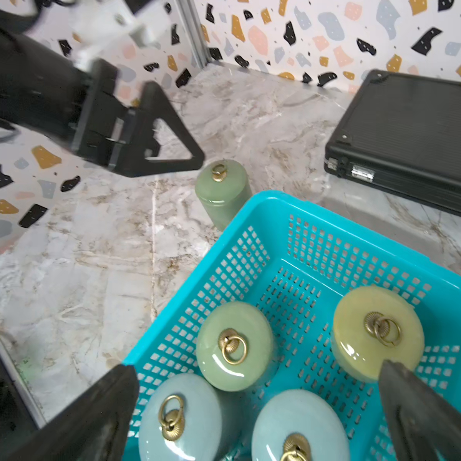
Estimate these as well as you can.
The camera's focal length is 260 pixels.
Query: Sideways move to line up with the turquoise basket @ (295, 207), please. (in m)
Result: Right by 0.040 m
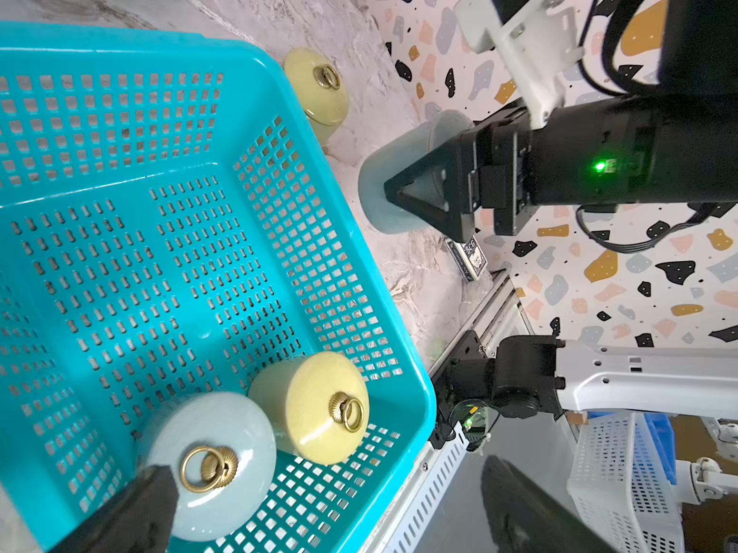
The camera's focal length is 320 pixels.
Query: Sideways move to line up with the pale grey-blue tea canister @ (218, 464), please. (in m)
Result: Left by 0.064 m
